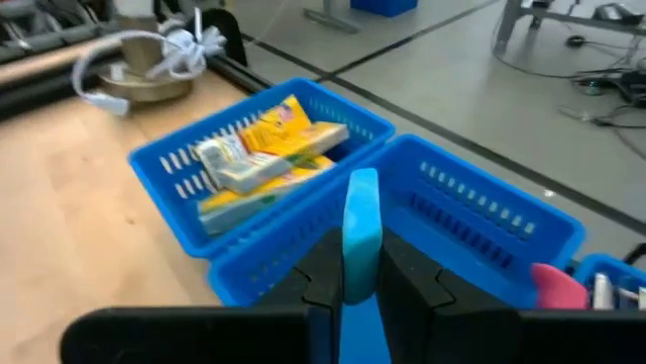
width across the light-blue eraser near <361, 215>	1.1 cm
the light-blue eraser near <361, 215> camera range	9.5 cm
